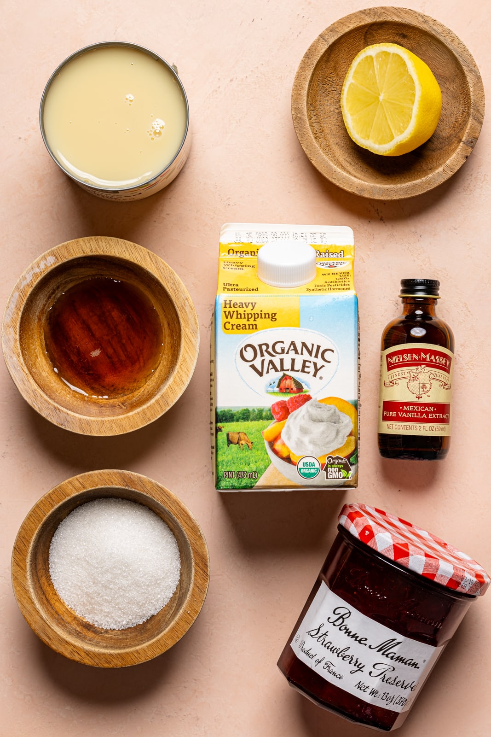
From where the picture was taken, the carton of heavy whipping cream is about 39 centimetres away.
From where the picture was taken, the spot at pixel (309, 312) is about 39 centimetres away.
From where the picture was taken, the can of sweetened condensed milk is about 39 centimetres away.
From where the picture was taken, the brown glass bottle at (417, 377) is about 41 centimetres away.
From where the picture was taken, the wooden bowl of sugar at (109, 569) is about 40 centimetres away.
